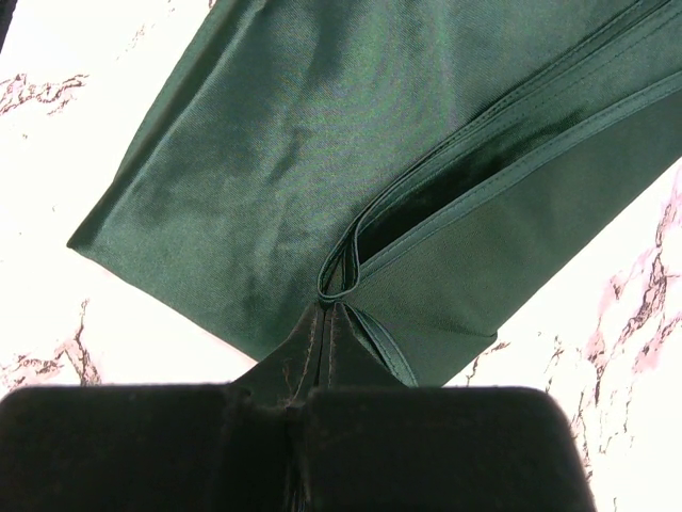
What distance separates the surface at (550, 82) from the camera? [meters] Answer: roughly 0.180 m
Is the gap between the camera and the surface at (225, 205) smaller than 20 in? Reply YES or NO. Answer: YES
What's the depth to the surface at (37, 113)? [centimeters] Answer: roughly 16.5 cm
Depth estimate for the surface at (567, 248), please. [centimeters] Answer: roughly 19.4 cm
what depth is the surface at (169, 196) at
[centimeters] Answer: roughly 17.4 cm
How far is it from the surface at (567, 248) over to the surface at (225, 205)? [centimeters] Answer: roughly 15.7 cm
